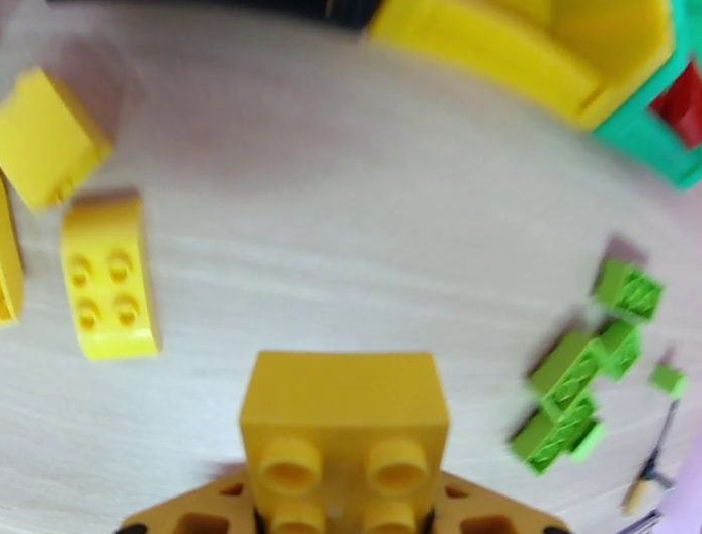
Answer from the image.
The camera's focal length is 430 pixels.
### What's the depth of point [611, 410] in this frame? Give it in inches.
Roughly 11.4 in.

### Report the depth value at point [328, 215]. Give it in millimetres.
175 mm from the camera.

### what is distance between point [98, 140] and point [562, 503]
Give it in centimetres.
Roughly 42.6 cm in a straight line.

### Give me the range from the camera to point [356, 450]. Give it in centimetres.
It's roughly 6.0 cm from the lens.

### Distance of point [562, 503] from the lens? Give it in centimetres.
Point [562, 503] sits about 30.7 cm away.

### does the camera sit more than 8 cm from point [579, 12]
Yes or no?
yes

